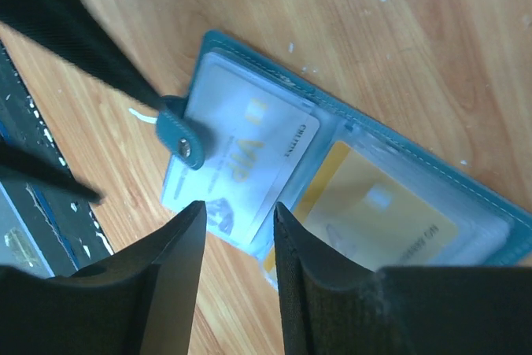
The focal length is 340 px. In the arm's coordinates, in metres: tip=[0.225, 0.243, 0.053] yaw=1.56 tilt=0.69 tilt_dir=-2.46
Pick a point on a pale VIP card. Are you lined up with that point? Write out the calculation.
Pale VIP card: at (261, 130)
Going straight down, the gripper lands at: (259, 189)
Gap right in the image ≈ 0.001 m
Gap up in the image ≈ 0.031 m
Image right, in the arm's axes = (cos(yaw), sin(yaw)) = (cos(1.56), sin(1.56)) = (0.011, 1.000)
Image up, in the arm's axes = (-sin(yaw), cos(yaw)) = (-1.000, 0.011)
Move = gap right × image right + gap up × image up = 0.001 × (0.011, 1.000) + 0.031 × (-1.000, 0.011) = (-0.031, 0.001) m
New position = tip + move = (0.225, 0.243) + (-0.031, 0.001) = (0.194, 0.244) m
Distance to move = √((-0.031)² + 0.001²) = 0.031 m
Lined up (within 0.02 m)? 0.031 ≥ 0.02, so no
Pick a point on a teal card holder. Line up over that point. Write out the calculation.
Teal card holder: at (347, 124)
Going straight down, the gripper lands at: (259, 189)
Gap right in the image ≈ 0.039 m
Gap up in the image ≈ 0.037 m
Image right, in the arm's axes = (cos(yaw), sin(yaw)) = (cos(1.56), sin(1.56)) = (0.011, 1.000)
Image up, in the arm's axes = (-sin(yaw), cos(yaw)) = (-1.000, 0.011)
Move = gap right × image right + gap up × image up = 0.039 × (0.011, 1.000) + 0.037 × (-1.000, 0.011) = (-0.037, 0.039) m
New position = tip + move = (0.225, 0.243) + (-0.037, 0.039) = (0.188, 0.282) m
Distance to move = √((-0.037)² + 0.039²) = 0.054 m
Lined up already (within 0.02 m)? 0.054 ≥ 0.02, so no
